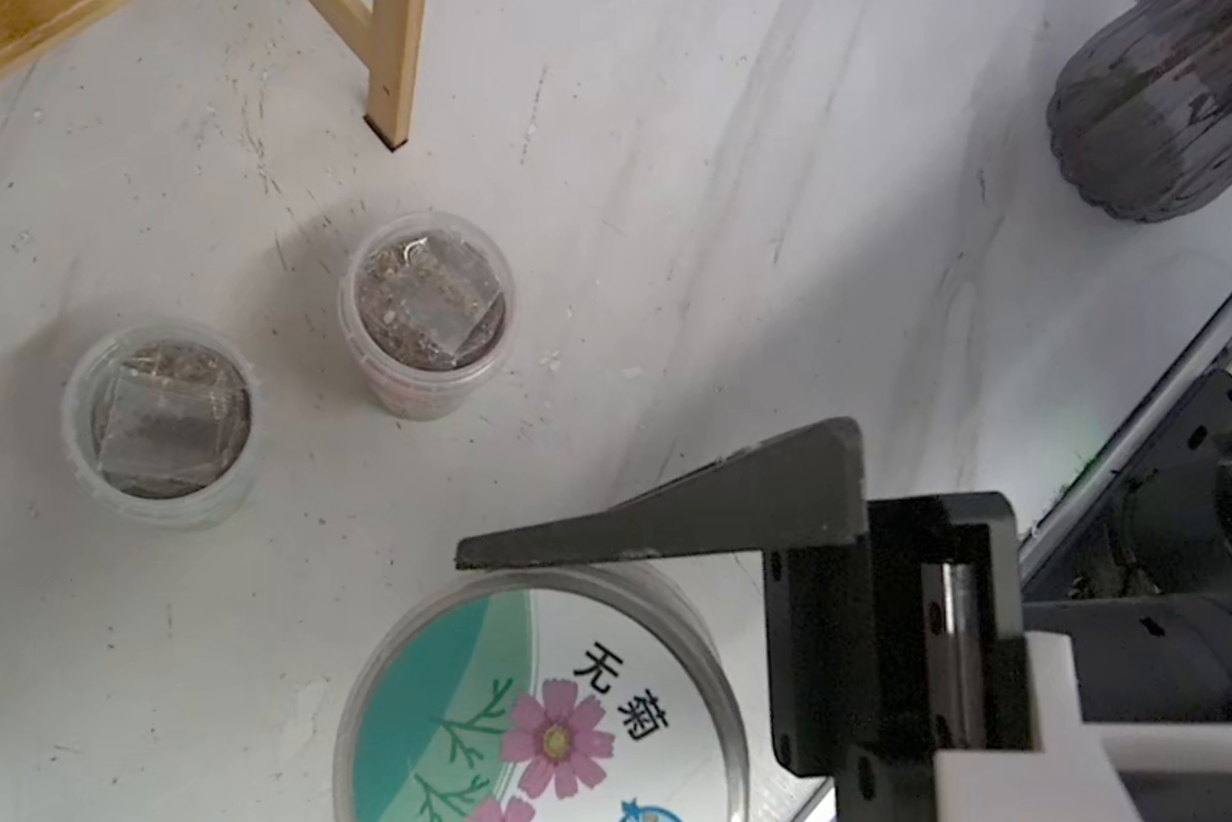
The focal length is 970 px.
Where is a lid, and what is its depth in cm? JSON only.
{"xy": [543, 756], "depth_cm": 19.2}
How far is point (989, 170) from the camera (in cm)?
52.8
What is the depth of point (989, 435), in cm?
48.7
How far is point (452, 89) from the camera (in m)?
0.470
